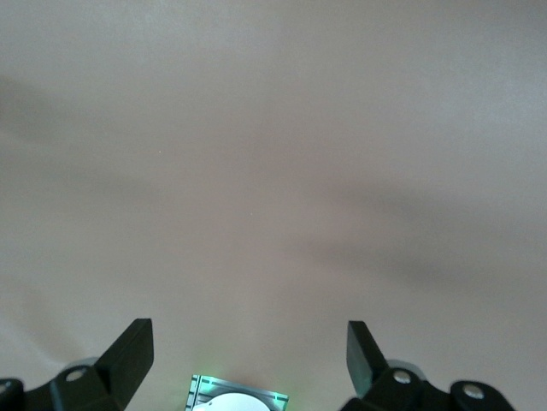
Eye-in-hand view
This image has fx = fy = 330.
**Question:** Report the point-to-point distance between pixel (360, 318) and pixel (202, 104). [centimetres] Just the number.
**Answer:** 44.2

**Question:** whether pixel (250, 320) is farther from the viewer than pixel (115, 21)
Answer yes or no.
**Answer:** yes

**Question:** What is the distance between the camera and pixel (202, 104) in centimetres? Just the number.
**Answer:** 47.9

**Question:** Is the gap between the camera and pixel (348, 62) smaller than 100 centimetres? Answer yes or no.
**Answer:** yes

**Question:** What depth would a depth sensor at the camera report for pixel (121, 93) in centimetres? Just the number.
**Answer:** 48.0

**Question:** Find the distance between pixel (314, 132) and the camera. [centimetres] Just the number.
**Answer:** 48.3

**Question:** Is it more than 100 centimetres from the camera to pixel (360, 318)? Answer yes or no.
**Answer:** no

